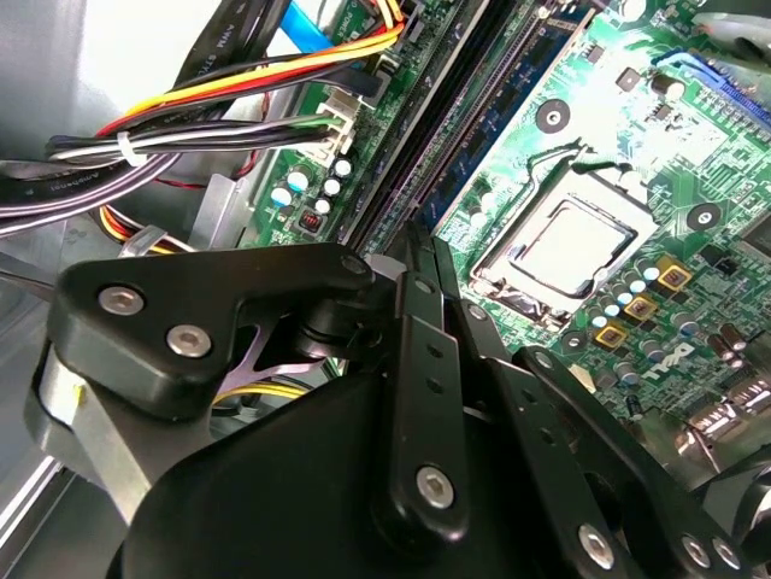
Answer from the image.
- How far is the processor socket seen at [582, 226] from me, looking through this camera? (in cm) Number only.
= 19
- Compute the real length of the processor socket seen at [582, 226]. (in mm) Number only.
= 72
